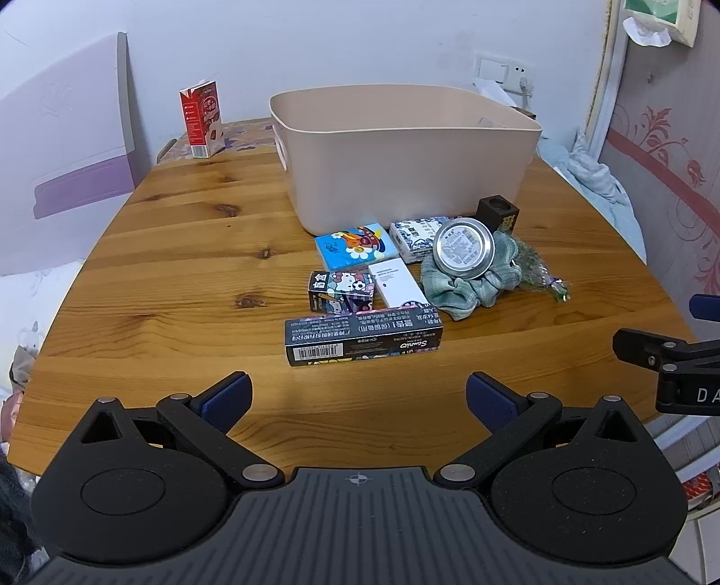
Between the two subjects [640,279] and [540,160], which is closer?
[640,279]

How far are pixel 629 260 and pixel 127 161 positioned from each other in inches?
37.29

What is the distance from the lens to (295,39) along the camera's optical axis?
547 mm

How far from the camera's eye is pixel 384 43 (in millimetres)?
574

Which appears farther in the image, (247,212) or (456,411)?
(247,212)

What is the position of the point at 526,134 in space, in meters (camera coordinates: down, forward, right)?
(-0.172, 0.298, 0.178)

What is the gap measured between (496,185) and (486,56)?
52.8 cm

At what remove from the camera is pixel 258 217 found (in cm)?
37.4

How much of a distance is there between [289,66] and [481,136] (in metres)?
0.534

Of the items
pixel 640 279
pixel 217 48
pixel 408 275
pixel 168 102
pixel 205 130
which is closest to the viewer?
pixel 408 275

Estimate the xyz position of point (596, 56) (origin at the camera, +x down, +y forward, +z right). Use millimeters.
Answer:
(-660, 564, 650)

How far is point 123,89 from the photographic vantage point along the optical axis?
49.5 cm

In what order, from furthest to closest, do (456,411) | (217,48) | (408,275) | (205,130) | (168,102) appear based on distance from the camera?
(168,102)
(217,48)
(205,130)
(408,275)
(456,411)

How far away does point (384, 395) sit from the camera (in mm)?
226

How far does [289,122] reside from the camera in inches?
15.76

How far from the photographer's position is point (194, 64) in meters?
0.541

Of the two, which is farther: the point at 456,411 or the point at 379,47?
the point at 379,47

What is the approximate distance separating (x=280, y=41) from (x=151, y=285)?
1.916ft

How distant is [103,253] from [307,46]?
22.45 inches

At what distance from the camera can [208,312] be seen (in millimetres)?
274

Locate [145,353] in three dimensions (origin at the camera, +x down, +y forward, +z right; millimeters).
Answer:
(49, 240, -182)

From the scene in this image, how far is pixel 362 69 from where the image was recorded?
0.616 meters

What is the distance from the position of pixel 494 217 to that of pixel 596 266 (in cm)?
15.8
